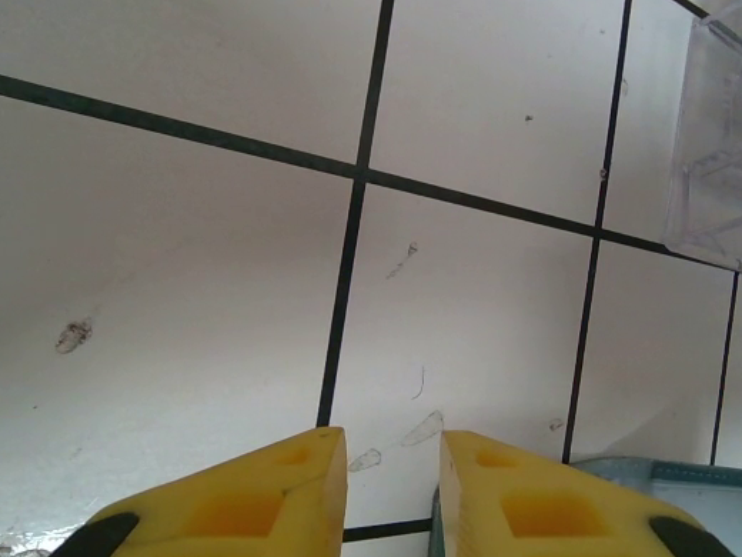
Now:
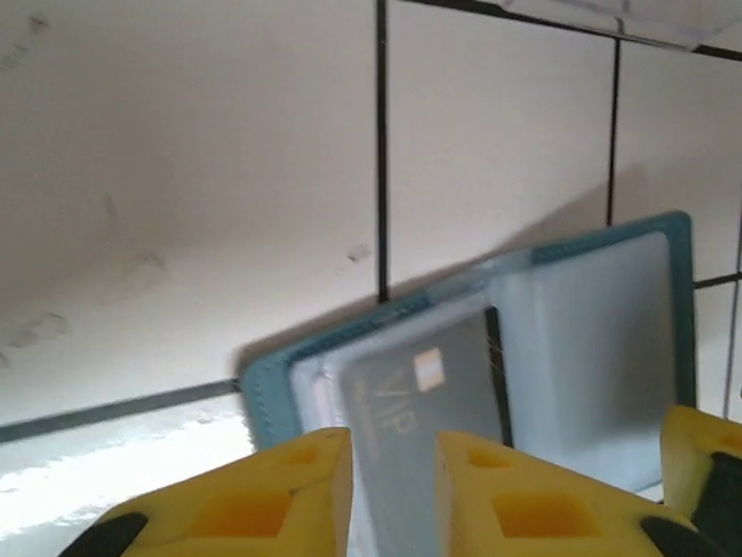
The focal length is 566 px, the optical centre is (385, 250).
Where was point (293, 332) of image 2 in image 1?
hidden
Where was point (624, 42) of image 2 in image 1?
[741, 275]
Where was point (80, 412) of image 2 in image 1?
[372, 529]
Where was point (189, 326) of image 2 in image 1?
hidden
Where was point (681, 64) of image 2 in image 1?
out of view
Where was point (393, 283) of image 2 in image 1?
[572, 451]
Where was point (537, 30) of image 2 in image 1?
[685, 264]
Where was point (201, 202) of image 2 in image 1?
[472, 378]
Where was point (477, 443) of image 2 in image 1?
on the gripper
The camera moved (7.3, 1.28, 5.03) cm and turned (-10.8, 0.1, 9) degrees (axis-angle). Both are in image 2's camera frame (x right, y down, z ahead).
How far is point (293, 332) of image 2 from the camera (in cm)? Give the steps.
Match in image 1: hidden, so can't triangulate
Estimated depth ≈ 14.8 cm
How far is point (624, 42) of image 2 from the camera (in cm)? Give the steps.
Match in image 1: (741, 275)
Lens distortion: small
With the camera's turn undone = (741, 275) rotated by (10.8, -0.1, -9) degrees = (737, 111)
Shift in x = 737 - 624 = 113 px
Pixels from centre = 737 - 385 = 352 px
Depth = (focal length · move right - pixels from centre · move ahead) / shift = (566 · 7.3 - 352 · 5.03) / 113 = (4131.8 - 1770.56) / 113 = 2361.24 / 113 = 20.9 cm
